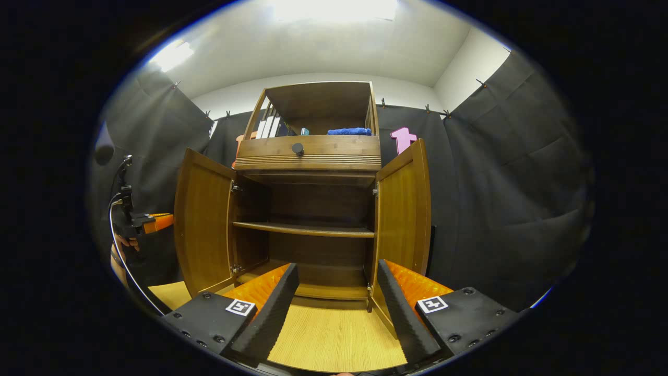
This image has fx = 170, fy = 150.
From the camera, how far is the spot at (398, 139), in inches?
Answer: 43.1 inches.
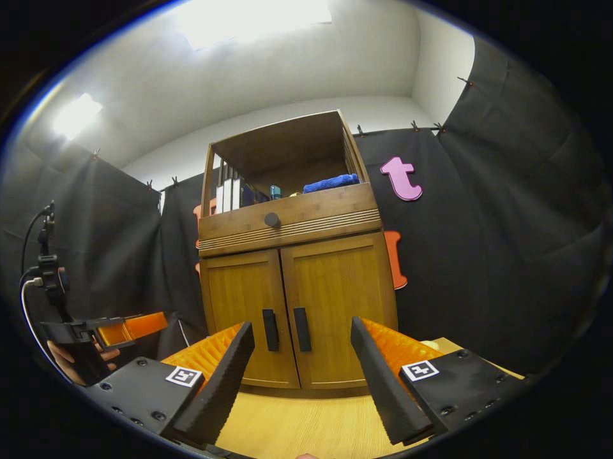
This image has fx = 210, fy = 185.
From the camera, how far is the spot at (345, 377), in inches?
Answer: 17.2 inches.
